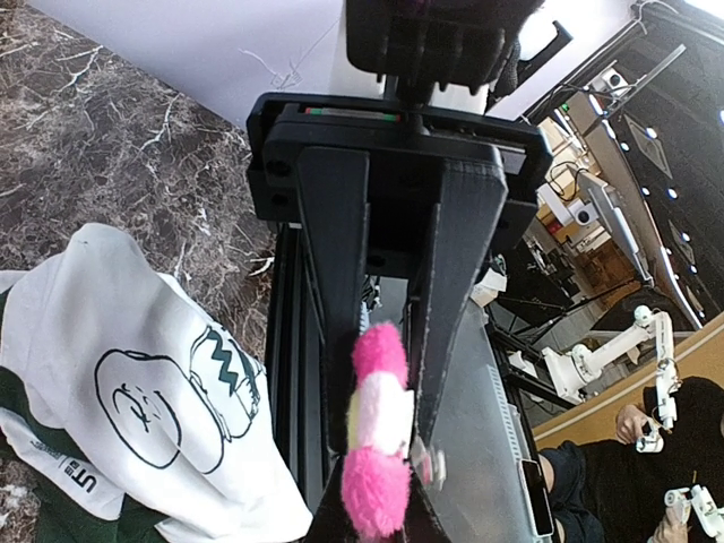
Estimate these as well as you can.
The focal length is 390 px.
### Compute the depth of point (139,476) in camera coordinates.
About 6.2 in

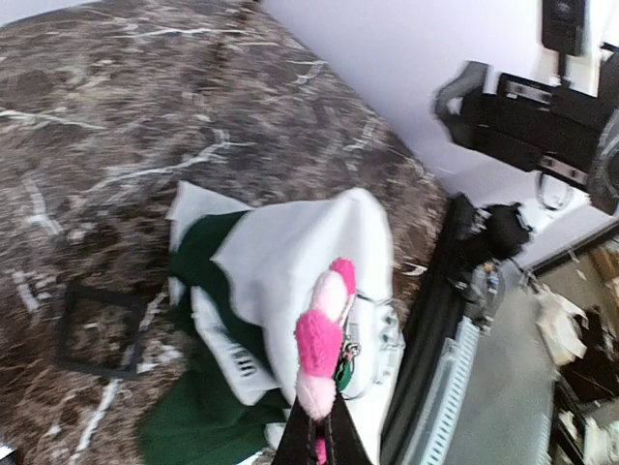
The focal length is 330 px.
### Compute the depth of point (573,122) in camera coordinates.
About 6.5 in

